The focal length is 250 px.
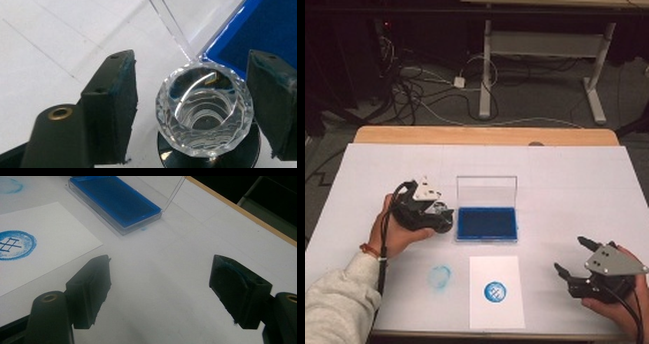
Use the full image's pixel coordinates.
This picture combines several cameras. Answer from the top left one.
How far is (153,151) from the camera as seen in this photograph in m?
0.150

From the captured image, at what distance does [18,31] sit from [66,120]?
183mm

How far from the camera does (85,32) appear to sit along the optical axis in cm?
20.8

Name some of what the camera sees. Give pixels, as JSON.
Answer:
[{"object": "clear faceted stamp", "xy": [202, 106]}]

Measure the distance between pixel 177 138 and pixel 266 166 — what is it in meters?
0.073

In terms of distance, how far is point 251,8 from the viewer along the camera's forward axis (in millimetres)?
160

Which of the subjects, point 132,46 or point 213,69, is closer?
point 213,69

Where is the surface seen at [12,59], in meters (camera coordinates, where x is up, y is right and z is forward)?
(0.020, -0.108, 0.213)

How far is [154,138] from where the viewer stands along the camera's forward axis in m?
0.153

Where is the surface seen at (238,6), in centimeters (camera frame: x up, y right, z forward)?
(5.2, 6.1, 16.2)

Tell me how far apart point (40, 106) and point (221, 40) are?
0.434 ft

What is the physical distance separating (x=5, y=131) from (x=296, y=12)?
21.1 centimetres

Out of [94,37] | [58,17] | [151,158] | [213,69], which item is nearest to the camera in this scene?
[213,69]

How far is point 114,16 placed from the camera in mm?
209

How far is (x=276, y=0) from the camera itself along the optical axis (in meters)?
0.159

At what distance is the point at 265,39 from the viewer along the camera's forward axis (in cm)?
14.8

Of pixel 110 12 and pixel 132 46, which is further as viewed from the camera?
pixel 110 12

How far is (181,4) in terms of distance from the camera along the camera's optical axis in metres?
0.198
